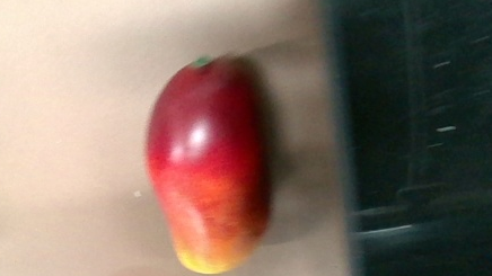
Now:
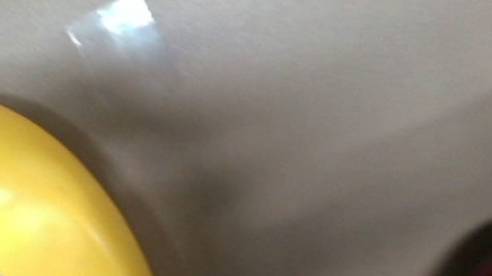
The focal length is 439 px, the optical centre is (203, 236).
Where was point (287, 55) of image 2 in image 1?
out of view
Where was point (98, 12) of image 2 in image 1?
out of view
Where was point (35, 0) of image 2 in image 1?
out of view
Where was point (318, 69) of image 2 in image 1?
out of view
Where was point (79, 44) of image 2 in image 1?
out of view
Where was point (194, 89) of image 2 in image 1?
out of view
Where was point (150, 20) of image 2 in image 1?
out of view
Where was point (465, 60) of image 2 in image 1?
out of view
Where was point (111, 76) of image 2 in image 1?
out of view
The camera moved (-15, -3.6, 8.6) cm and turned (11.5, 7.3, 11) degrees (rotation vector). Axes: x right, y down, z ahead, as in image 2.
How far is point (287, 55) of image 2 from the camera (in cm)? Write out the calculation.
In image 1: out of view, so can't triangulate
Estimated depth ≈ 13.5 cm
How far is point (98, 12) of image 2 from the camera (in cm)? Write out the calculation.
In image 1: out of view, so can't triangulate
Estimated depth ≈ 12.6 cm
